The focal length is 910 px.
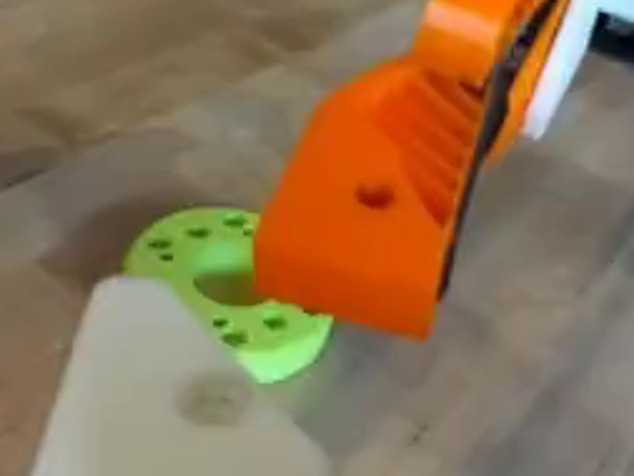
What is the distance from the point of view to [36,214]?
1.324 ft

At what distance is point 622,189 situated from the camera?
54.1 cm

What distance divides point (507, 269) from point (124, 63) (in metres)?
0.242

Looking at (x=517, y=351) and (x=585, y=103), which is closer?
(x=517, y=351)

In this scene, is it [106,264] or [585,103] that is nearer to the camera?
[106,264]

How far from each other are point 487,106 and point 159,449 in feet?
0.433

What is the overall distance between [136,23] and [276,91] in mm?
100

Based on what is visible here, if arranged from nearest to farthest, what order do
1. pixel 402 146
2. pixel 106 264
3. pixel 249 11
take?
pixel 402 146 → pixel 106 264 → pixel 249 11

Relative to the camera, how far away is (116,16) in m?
0.554

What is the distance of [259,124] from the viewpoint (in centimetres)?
50.1

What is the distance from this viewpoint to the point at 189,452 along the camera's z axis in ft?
0.318

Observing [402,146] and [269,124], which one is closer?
[402,146]

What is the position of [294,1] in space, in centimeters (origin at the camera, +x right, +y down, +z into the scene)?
(-1.6, -16.5, 62.6)

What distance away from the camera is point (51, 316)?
362 millimetres

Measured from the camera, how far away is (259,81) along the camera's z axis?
0.533 metres

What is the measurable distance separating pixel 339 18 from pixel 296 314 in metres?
0.316

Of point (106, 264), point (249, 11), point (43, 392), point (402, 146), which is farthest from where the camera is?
point (249, 11)

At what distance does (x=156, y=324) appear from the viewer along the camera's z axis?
0.117 meters

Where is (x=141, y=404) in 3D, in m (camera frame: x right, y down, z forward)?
(-0.020, 0.019, 0.104)

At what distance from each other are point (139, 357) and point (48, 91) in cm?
39.4

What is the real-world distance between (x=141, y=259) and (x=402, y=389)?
0.119m

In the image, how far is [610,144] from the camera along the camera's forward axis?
580 mm

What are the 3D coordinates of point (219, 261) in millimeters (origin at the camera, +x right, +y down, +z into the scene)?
(-42, 10, 391)
